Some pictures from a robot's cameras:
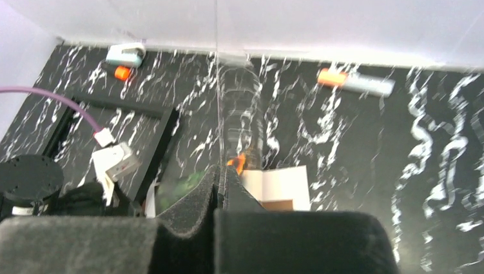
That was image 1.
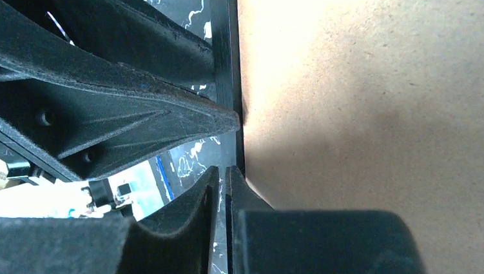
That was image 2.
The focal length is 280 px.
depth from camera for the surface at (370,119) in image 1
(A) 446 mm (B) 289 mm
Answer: (A)
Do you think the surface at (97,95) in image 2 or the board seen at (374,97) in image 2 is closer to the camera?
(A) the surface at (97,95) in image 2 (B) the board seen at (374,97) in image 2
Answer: (B)
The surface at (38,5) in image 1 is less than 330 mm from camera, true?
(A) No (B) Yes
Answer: (A)
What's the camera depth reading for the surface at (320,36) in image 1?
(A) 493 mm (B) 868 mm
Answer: (A)
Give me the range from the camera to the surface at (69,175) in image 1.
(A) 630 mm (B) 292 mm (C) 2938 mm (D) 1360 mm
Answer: (A)
